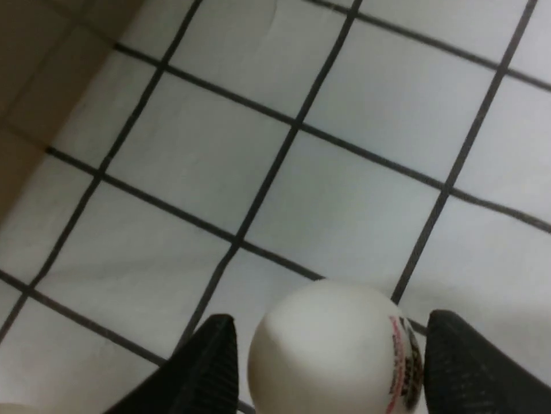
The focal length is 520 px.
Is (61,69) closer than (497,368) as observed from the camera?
No

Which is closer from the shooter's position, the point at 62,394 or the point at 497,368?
the point at 497,368

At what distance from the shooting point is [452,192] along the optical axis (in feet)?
0.47

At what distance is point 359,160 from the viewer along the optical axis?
0.496ft

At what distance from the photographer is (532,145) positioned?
144 millimetres

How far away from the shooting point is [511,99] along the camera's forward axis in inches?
5.83

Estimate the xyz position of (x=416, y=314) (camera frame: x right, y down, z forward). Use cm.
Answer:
(3.8, 2.9, 13.7)

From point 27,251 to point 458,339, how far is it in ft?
0.41

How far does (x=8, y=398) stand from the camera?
0.15m

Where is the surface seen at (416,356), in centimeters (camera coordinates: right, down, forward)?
(3.1, 3.3, 11.4)

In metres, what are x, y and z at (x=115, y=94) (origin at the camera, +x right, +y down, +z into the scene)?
(-0.051, -0.036, 0.170)

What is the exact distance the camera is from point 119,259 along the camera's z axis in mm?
156

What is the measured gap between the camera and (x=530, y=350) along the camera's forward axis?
0.427 feet

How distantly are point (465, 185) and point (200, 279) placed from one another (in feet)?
0.26

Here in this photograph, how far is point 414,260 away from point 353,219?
0.02 metres

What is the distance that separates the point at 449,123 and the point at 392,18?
39 mm

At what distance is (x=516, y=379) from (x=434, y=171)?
0.07 meters

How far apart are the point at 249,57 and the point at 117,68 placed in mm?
43

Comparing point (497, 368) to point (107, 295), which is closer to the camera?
point (497, 368)

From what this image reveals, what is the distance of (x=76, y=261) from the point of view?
15.8 centimetres

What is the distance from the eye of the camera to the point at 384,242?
14.4 cm
